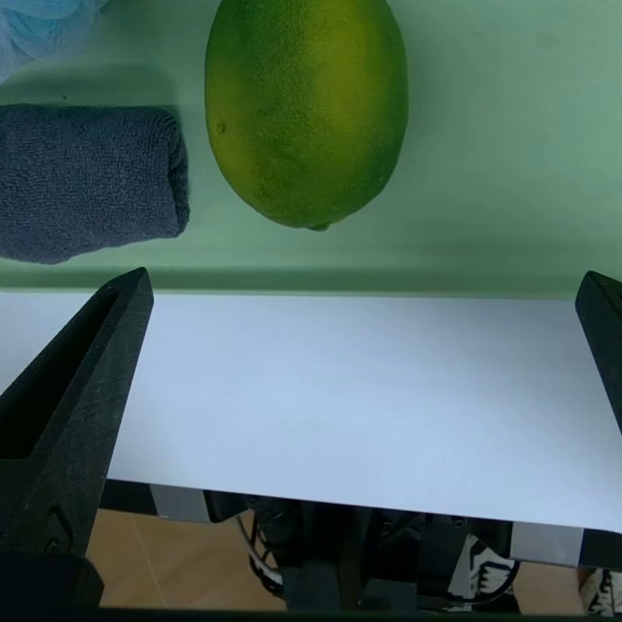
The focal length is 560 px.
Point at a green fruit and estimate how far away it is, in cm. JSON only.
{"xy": [307, 107], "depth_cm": 15.8}
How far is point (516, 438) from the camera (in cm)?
26.9
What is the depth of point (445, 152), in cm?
21.2
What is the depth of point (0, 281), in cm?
28.5
